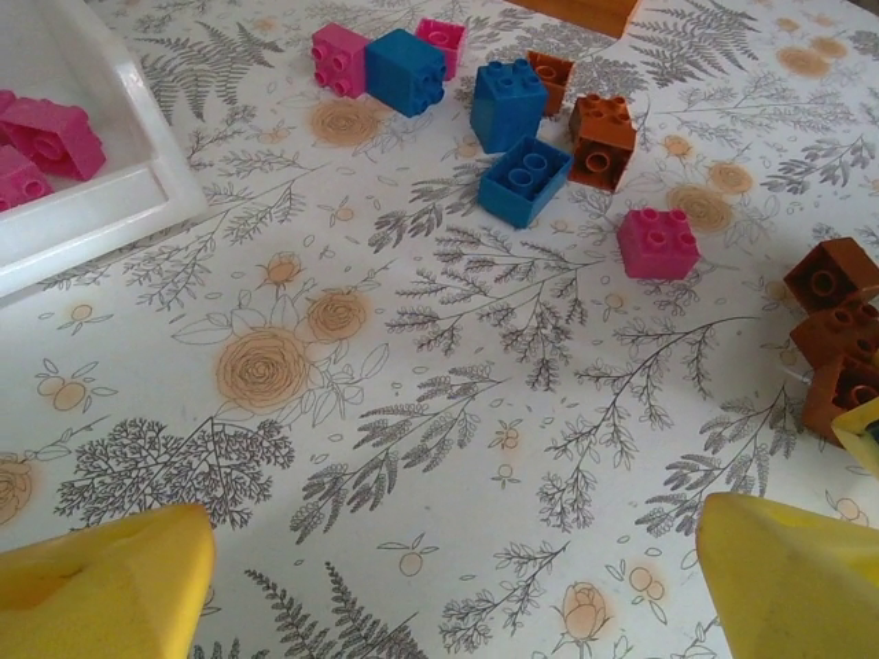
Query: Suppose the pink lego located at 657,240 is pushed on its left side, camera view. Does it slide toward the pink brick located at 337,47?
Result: No.
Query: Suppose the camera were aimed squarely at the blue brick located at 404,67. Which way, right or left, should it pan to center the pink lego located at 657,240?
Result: Right.
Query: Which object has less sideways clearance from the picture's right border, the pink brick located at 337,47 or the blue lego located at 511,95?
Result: The blue lego.
